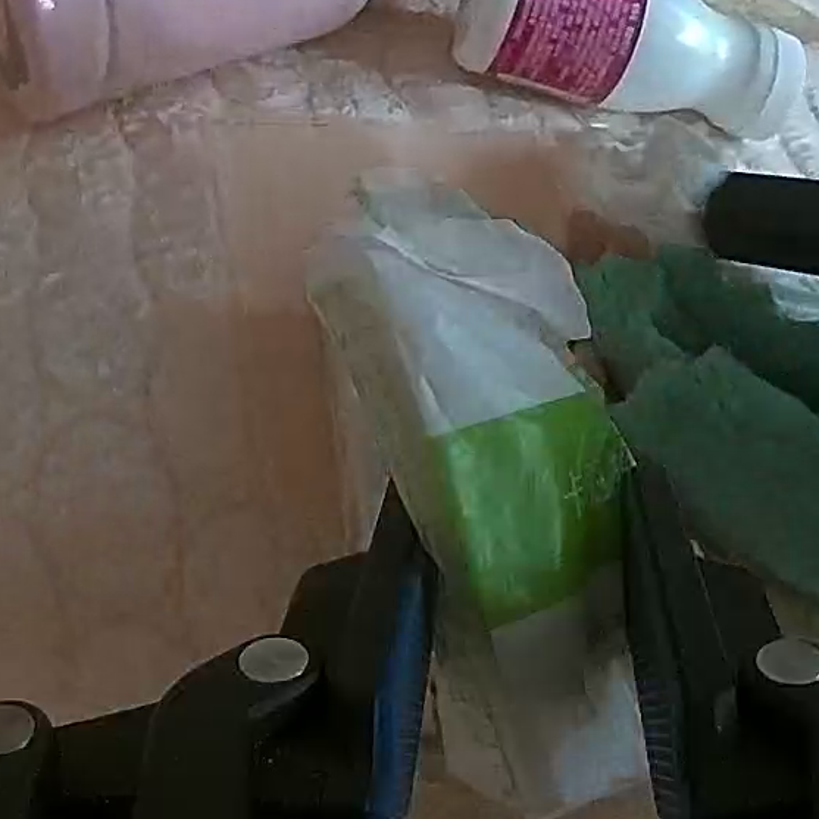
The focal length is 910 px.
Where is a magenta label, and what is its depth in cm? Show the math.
Pixel: (577, 22)
Edges: (518, 1), (639, 37)
Span in the image = sqrt((639 - 518)^2 + (37 - 1)^2) = 126 px
Real span ≈ 3.7 cm
Depth = focal length * real span / span in the image = 910 * 3.7 / 126 = 26.7 cm
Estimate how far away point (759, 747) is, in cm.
7.1
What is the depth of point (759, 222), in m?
0.180
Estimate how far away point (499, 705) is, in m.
0.100
